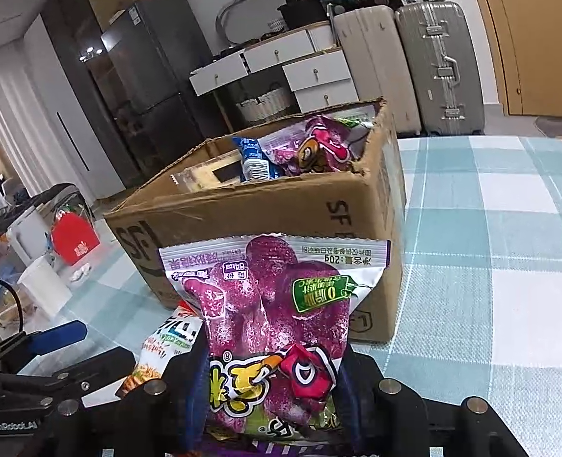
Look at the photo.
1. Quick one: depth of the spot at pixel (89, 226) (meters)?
Roughly 0.766 m from the viewpoint.
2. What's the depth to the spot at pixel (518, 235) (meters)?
Looks like 0.181 m.
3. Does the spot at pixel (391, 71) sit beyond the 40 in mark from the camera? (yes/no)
Yes.
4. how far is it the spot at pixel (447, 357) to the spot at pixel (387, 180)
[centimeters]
It comes to 9.9 cm.
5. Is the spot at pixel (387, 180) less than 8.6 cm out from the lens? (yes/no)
No.
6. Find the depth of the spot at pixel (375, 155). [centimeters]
Roughly 12.7 cm from the viewpoint.
